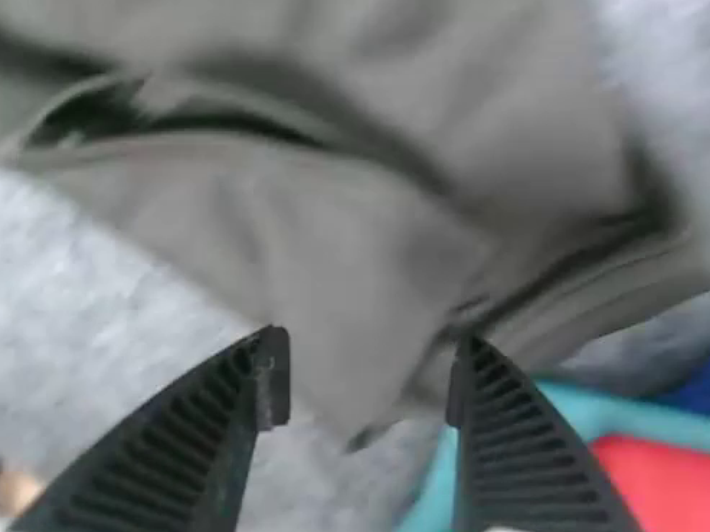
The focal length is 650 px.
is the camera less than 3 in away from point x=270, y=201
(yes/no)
No.
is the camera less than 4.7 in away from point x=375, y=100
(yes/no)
No.
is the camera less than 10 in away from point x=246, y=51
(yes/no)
Yes.
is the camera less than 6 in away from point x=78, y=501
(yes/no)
Yes.
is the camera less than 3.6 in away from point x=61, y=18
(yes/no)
No.
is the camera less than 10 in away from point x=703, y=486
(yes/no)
Yes.
